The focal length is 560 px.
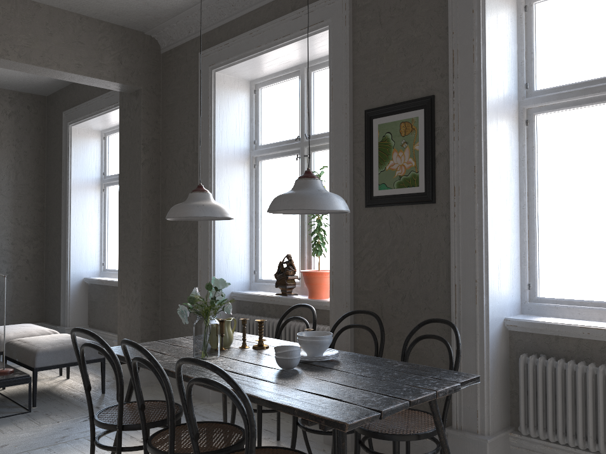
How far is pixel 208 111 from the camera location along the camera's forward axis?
4802 millimetres

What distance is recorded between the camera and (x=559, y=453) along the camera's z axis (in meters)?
2.78

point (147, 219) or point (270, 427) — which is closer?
point (270, 427)

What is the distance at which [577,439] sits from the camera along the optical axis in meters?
2.69

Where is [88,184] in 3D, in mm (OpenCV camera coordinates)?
(-2677, -536, 7178)

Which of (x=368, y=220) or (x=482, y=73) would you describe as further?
(x=368, y=220)

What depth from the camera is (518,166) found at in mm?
3161

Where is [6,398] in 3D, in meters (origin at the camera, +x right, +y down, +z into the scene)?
(-2.53, 1.47, 4.93)

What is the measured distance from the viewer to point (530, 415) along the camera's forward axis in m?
2.83

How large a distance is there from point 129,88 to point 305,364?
3660 mm

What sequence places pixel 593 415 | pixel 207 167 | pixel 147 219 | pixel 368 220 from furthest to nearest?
pixel 147 219 → pixel 207 167 → pixel 368 220 → pixel 593 415

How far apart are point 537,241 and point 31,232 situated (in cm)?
657

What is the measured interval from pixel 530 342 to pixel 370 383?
1.12 metres

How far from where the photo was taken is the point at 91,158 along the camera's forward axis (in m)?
7.21

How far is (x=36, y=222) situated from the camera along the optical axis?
758 cm

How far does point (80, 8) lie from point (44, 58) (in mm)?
528

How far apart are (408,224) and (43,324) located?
5.97 m

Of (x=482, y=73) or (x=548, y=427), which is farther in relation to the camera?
(x=482, y=73)

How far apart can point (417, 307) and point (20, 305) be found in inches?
237

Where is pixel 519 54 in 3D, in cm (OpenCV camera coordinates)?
(125, -100, 318)

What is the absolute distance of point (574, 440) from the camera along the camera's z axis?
2694mm

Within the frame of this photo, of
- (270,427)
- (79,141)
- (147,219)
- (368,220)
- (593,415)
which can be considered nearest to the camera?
(593,415)

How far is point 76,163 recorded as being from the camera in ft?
23.2
